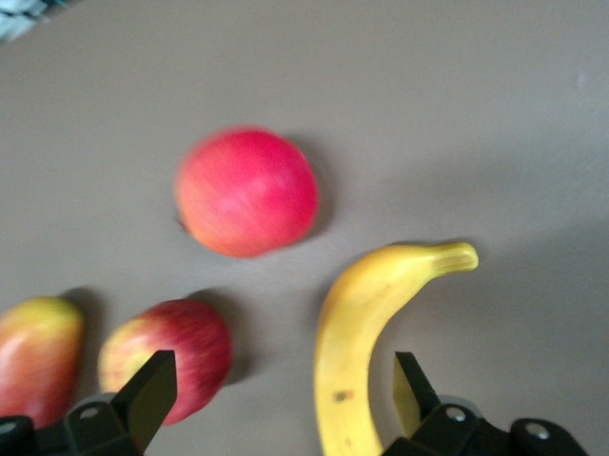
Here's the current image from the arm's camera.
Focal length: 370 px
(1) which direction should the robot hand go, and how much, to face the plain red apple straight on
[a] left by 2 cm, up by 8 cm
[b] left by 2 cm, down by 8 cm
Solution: a
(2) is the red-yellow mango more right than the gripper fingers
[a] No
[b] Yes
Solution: a
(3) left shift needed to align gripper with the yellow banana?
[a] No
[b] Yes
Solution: a
